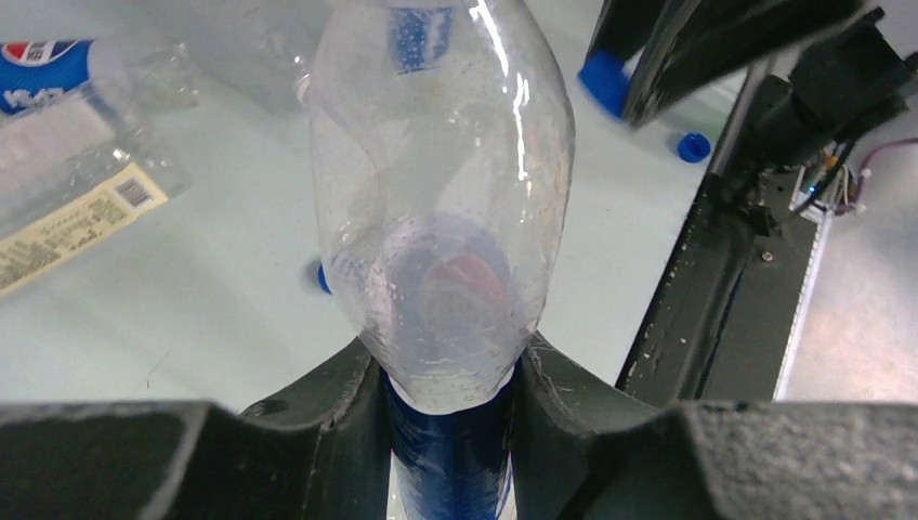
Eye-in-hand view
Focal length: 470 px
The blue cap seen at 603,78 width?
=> Approx. 1.5cm.
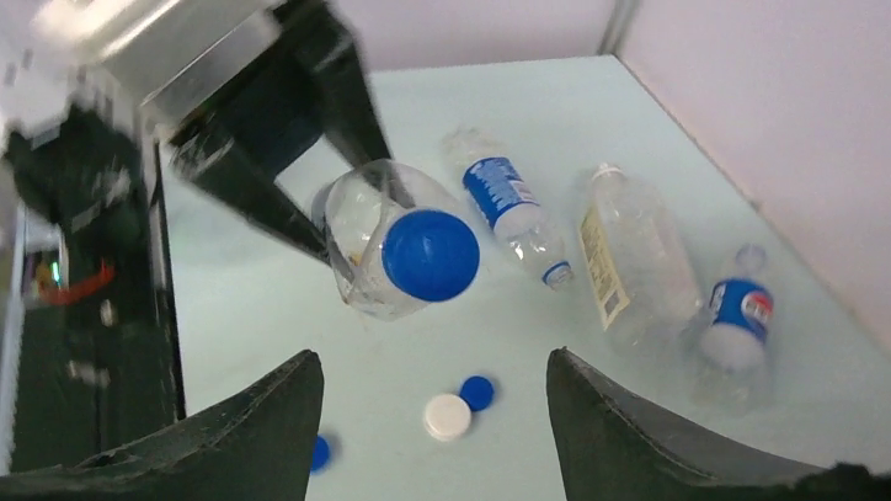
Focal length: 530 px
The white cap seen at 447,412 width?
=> Approx. 4.0cm.
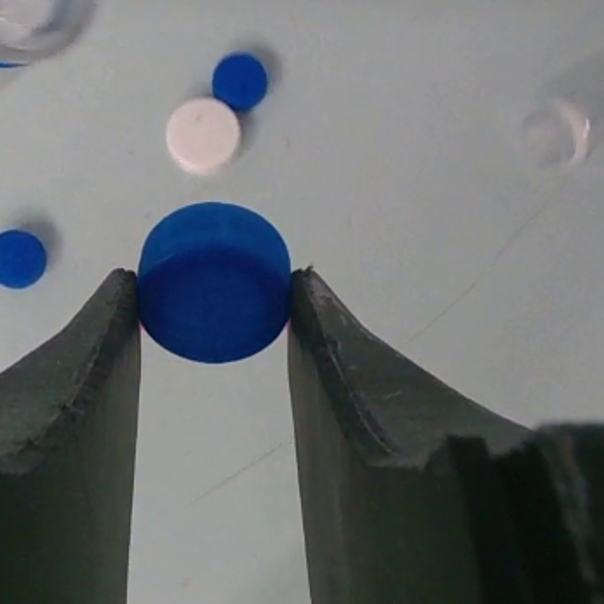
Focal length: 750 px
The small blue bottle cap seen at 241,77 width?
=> Approx. 3.0cm.
